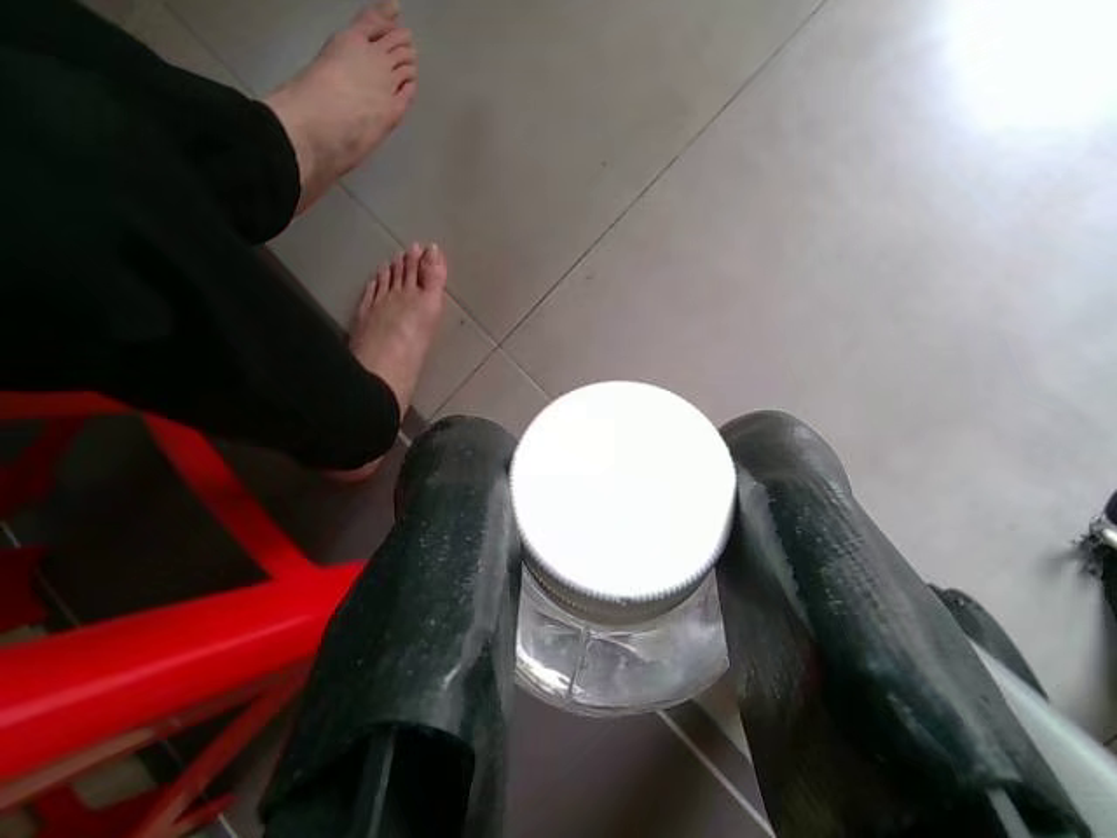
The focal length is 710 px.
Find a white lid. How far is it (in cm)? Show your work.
Position in the image: (622, 472)
Edges: (512, 494), (733, 494)
Size in pixels = 733 - 512 = 221 px
Actual size ~ 2.6 cm
Distance from the camera = focal length * actual size / size in pixels = 710 * 2.6 / 221 = 8.4 cm
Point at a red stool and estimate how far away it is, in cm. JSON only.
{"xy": [91, 693], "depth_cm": 36.6}
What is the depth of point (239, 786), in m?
0.682
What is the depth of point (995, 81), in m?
0.600
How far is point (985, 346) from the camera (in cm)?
59.0
